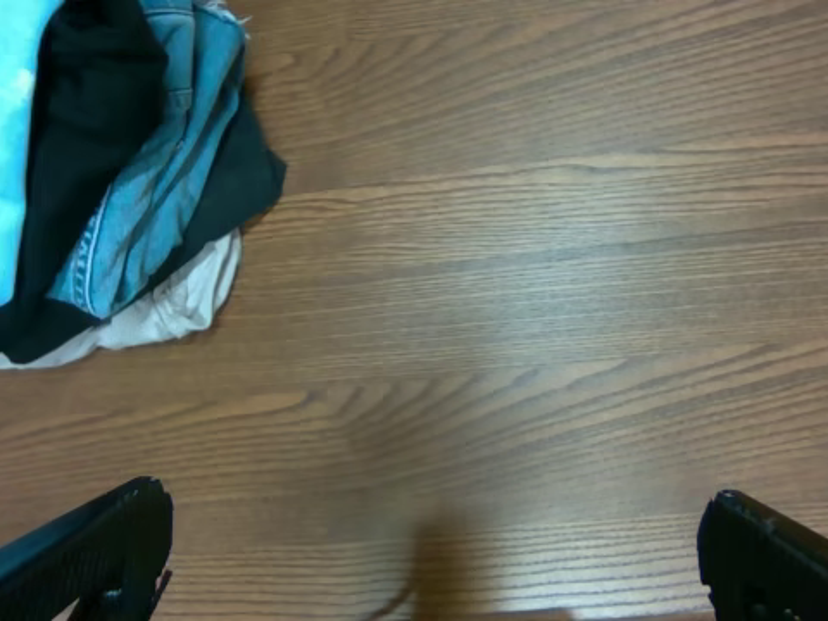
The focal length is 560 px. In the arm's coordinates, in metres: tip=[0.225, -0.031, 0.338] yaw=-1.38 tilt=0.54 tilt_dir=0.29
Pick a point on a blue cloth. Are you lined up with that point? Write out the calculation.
Blue cloth: at (130, 240)
Going straight down, the gripper lands at: (461, 389)
Offset right in the picture ≈ -0.215 m
Offset up in the picture ≈ 0.098 m
Picture right, in the arm's axes = (cos(yaw), sin(yaw)) = (cos(-1.38), sin(-1.38)) = (0.190, -0.982)
Picture up, in the arm's axes = (-sin(yaw), cos(yaw)) = (0.982, 0.190)
Move = offset right × picture right + offset up × picture up = -0.215 × (0.190, -0.982) + 0.098 × (0.982, 0.190) = (0.055, 0.230) m
Goal = tip + move = (0.225, -0.031) + (0.055, 0.230) = (0.280, 0.199) m
Distance to move = √(0.055² + 0.230²) = 0.236 m
Lined up (within 0.02 m)? 0.236 ≥ 0.02, so no
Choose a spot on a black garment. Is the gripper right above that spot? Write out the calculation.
Black garment: at (99, 100)
Going straight down, the gripper lands at: (461, 389)
Offset right in the picture ≈ -0.193 m
Offset up in the picture ≈ 0.160 m
Picture right, in the arm's axes = (cos(yaw), sin(yaw)) = (cos(-1.38), sin(-1.38)) = (0.190, -0.982)
Picture up, in the arm's axes = (-sin(yaw), cos(yaw)) = (0.982, 0.190)
Move = offset right × picture right + offset up × picture up = -0.193 × (0.190, -0.982) + 0.160 × (0.982, 0.190) = (0.120, 0.220) m
Goal = tip + move = (0.225, -0.031) + (0.120, 0.220) = (0.345, 0.189) m
Distance to move = √(0.120² + 0.220²) = 0.251 m
Lined up (within 0.02 m)? 0.251 ≥ 0.02, so no
